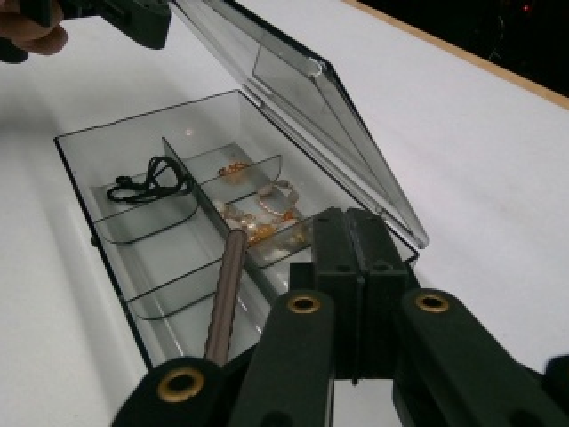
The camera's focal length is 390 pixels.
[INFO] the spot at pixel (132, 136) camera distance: 10.2 inches
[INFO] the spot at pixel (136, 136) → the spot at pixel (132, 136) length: 0.1 inches
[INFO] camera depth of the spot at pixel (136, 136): 10.3 inches
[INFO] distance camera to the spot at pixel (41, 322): 8.0 inches
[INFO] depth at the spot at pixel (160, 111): 10.2 inches
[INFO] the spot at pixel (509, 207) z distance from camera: 10.4 inches
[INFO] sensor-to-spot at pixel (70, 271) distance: 8.9 inches
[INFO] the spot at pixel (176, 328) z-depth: 7.8 inches
